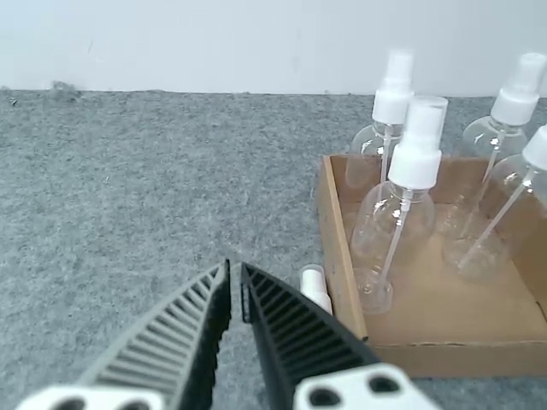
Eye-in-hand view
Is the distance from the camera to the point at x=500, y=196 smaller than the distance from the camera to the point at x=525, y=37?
Yes
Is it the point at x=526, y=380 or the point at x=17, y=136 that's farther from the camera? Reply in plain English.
Of the pair the point at x=526, y=380 and the point at x=17, y=136, the one farther out is the point at x=17, y=136.
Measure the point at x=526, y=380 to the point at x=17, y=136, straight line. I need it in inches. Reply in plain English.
The distance from the point at x=526, y=380 to the point at x=17, y=136 is 20.3 in.
